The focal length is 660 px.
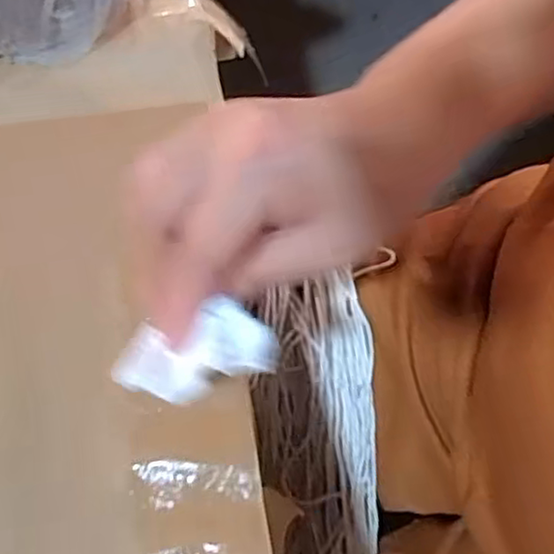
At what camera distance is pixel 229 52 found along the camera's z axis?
0.436m

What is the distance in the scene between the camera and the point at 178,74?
0.403 meters

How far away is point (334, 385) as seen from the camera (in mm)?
428

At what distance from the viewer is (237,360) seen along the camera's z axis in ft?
0.739

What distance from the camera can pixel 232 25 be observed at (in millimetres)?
443

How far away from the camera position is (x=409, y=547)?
0.445 meters

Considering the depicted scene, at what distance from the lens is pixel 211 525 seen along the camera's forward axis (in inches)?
10.16

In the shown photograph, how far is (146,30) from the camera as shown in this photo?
1.380ft

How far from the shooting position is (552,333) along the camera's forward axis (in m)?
0.327
